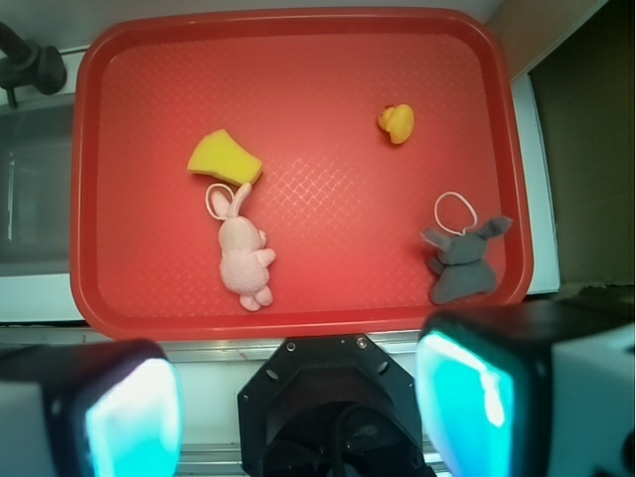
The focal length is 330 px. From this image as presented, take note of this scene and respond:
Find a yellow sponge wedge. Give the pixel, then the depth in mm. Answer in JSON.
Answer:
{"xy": [226, 158], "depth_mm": 275}

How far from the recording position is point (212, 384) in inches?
11.67

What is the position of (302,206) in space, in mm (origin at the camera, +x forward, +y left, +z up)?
(301, -1, 34)

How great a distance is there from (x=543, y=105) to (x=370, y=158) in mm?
183

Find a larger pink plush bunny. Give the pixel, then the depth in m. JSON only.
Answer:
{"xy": [241, 252], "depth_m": 0.269}

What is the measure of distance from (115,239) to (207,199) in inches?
3.66

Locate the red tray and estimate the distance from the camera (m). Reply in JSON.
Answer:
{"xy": [298, 322], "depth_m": 0.280}

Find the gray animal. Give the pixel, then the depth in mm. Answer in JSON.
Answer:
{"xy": [462, 261], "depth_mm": 264}

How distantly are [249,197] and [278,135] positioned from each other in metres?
0.064

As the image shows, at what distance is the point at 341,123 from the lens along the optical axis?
0.305m

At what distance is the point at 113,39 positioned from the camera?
0.973ft

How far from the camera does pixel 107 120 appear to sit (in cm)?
30.0

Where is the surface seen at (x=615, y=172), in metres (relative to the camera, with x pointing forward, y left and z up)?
(0.241, -0.256, 0.058)

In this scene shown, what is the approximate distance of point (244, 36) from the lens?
1.002 feet

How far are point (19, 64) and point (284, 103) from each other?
257 mm

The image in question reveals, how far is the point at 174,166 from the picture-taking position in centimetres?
30.0

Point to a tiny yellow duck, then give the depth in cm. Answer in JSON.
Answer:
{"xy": [397, 122], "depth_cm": 28.3}

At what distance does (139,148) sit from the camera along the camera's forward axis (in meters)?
0.299

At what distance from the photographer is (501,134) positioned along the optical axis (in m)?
0.295
